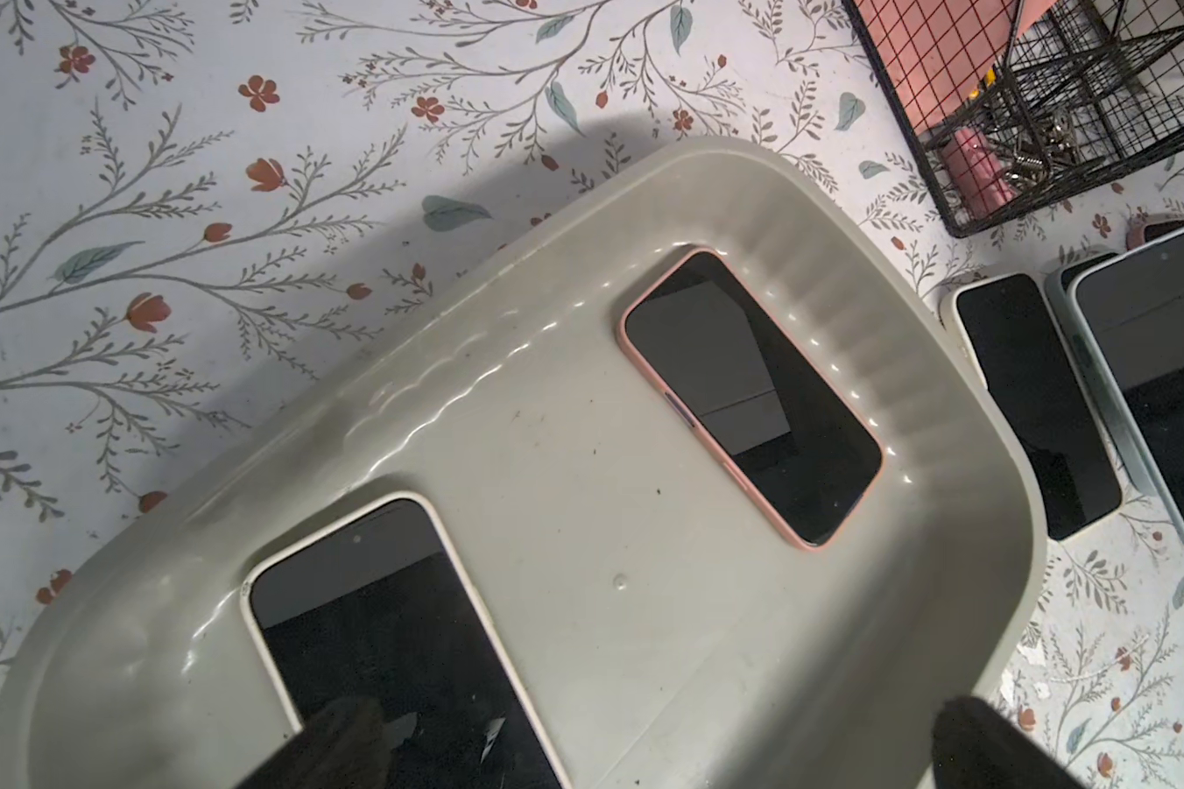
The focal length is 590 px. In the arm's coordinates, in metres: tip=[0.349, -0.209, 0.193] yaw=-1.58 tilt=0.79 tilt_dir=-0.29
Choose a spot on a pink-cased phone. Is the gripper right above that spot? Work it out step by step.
Pink-cased phone: pixel (705, 437)
Spot straight below the gripper: (541, 634)
Error right in the picture ~ 0.075 m
Error up in the picture ~ 0.084 m
Picture right, in the arm's axes = (cos(yaw), sin(yaw)) = (cos(-1.58), sin(-1.58)) = (-0.009, -1.000)
Picture up, in the arm's axes = (-sin(yaw), cos(yaw)) = (1.000, -0.009)
Move = error right * picture right + error up * picture up = 0.075 * (-0.009, -1.000) + 0.084 * (1.000, -0.009) = (0.083, -0.076) m
Goal = tip + move = (0.349, -0.209) + (0.083, -0.076) = (0.432, -0.285) m
Distance to move = sqrt(0.083**2 + (-0.076)**2) = 0.113 m
Lined up (within 0.02 m)? 0.113 >= 0.02, so no
